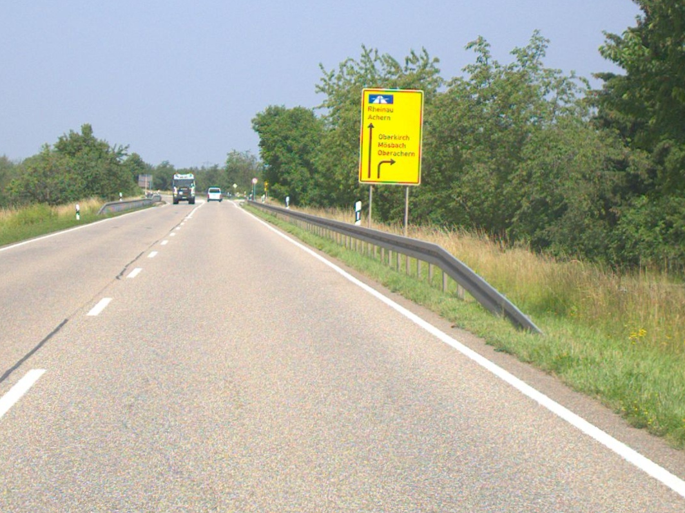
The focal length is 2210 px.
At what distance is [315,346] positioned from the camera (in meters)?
21.1

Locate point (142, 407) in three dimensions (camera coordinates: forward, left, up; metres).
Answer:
(15.22, 1.38, -1.03)

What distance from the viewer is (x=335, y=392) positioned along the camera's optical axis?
16.5m

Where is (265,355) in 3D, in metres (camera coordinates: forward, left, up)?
(19.80, 0.70, -0.88)

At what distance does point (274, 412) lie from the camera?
49.2 feet

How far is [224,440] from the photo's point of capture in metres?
13.3

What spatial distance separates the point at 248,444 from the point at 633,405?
11.4 feet

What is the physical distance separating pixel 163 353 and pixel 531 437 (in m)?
6.97

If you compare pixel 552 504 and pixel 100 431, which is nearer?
pixel 552 504

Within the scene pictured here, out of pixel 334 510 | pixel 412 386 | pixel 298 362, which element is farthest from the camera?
pixel 298 362

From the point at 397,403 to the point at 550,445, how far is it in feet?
8.51

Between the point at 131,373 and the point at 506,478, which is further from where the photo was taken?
the point at 131,373

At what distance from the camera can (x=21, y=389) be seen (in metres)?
16.3

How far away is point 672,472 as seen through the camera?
39.8 ft

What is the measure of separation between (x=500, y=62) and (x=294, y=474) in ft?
172

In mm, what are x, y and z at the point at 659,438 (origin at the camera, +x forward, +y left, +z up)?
(13758, -1954, -1117)

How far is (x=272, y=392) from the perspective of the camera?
16.4m

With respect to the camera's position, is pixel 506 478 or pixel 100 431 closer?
pixel 506 478

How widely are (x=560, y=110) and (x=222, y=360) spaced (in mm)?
42482

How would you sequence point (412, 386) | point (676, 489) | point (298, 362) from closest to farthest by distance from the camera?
1. point (676, 489)
2. point (412, 386)
3. point (298, 362)

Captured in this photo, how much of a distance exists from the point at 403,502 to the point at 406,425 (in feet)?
11.3

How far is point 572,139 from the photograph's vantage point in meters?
60.6

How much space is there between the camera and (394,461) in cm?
1243
